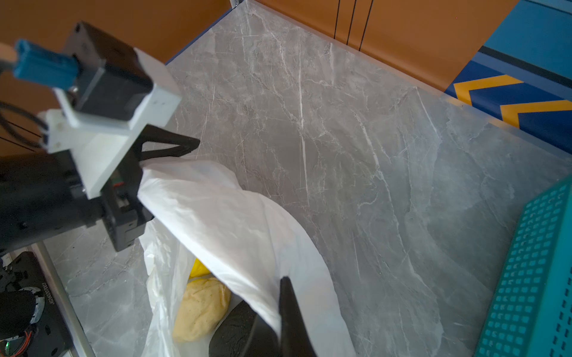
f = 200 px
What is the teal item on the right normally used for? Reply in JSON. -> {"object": "basket", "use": "holding and carrying items"}
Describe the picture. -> Two robot grippers are at a white plastic bag with a few items inside, on a grey marbled surface with a teal perforated basket to the right.
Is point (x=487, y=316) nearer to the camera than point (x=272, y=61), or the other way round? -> point (x=487, y=316)
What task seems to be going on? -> Holding open a plastic bag
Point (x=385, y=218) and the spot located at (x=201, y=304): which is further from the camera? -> point (x=385, y=218)
